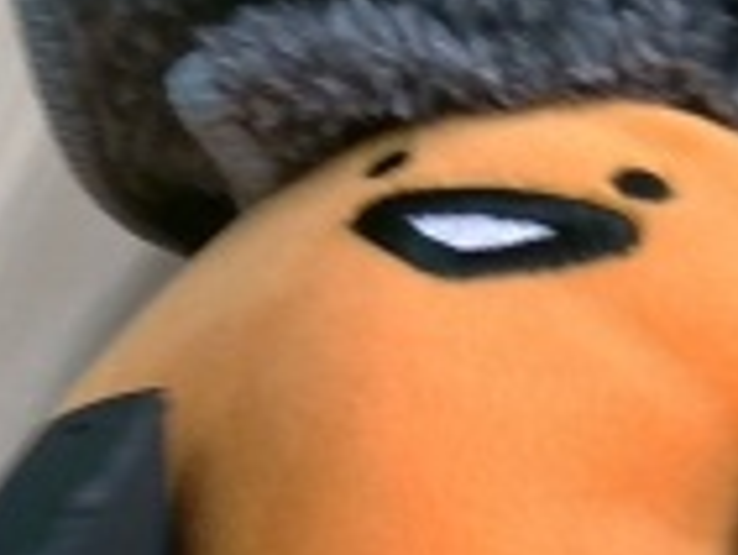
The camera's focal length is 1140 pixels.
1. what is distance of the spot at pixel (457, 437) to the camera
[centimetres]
about 8.7 centimetres
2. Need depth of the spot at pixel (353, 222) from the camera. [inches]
about 4.2 inches
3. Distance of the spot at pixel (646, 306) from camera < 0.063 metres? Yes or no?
no
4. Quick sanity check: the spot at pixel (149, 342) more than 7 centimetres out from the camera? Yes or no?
yes
